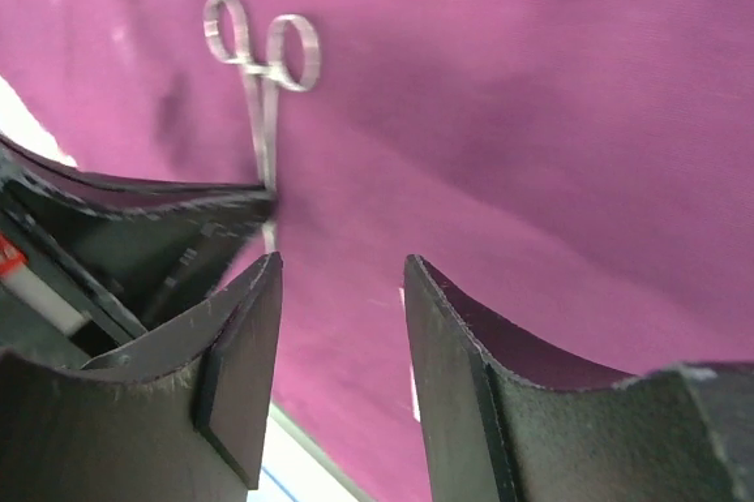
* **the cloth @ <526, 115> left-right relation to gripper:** Right.
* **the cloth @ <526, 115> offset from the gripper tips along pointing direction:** 0.035m.
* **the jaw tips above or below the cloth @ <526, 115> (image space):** Below.
